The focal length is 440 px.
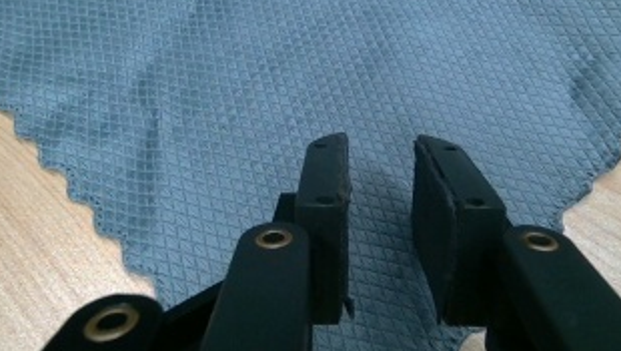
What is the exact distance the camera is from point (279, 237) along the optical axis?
72mm

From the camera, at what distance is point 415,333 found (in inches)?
3.91

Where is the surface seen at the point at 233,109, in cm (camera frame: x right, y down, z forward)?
(-2.2, -1.9, 12.7)

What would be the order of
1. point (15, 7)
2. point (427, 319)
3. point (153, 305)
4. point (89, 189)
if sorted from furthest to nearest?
point (15, 7)
point (89, 189)
point (427, 319)
point (153, 305)

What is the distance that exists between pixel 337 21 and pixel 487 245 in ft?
0.30

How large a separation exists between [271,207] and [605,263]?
3.31 inches

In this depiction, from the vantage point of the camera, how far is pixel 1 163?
0.416 feet

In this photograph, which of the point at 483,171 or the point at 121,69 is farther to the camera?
the point at 121,69

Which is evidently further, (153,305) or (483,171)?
(483,171)

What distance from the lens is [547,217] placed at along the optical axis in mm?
107

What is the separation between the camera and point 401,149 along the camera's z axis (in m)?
0.12

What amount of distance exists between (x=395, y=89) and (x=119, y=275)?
0.09 m

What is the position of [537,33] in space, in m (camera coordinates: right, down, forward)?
(0.072, -0.045, 0.130)

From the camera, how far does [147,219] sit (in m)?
0.12

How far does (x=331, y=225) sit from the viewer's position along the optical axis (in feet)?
0.24

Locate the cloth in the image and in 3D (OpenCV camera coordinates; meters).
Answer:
(323, 39), at (0.004, -0.043, 0.135)

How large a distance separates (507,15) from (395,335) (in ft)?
0.34

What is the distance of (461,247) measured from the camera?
0.230 feet
